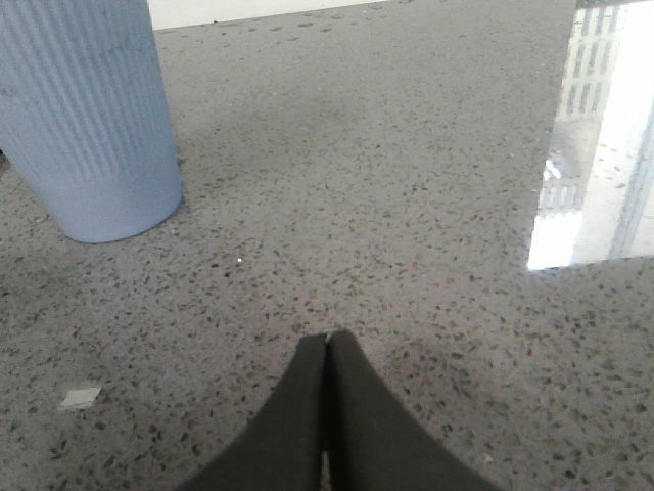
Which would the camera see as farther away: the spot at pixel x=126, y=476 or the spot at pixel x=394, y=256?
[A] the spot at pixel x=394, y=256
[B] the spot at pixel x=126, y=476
[A] the spot at pixel x=394, y=256
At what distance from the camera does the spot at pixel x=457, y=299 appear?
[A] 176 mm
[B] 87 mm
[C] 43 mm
[A] 176 mm
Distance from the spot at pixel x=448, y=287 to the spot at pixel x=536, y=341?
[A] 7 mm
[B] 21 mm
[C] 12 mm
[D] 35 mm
[D] 35 mm
